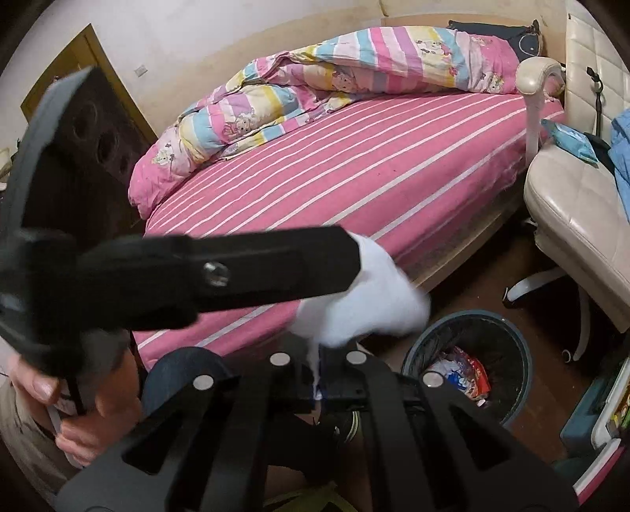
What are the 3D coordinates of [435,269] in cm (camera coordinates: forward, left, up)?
(54.1, -29.0, -3.8)

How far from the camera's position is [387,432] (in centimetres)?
4.9

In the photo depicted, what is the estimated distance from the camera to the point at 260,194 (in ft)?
1.843

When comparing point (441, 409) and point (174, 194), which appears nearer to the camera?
point (441, 409)

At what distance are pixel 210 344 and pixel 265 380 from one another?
1.336ft

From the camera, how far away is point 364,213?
16.89 inches

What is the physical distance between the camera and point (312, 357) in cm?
9.2

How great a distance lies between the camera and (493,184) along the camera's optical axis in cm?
45.7

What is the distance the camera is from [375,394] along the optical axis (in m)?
0.065

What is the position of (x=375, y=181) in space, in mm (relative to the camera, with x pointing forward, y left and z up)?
(443, -113, 138)

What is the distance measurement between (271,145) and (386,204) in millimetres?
497

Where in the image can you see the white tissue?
(366, 299)

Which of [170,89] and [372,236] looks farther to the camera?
[170,89]

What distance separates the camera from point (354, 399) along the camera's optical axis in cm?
7.0

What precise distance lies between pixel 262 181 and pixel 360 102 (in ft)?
1.675

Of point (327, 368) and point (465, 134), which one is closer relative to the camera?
point (327, 368)

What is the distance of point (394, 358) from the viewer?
2.206ft

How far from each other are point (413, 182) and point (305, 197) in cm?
21.7
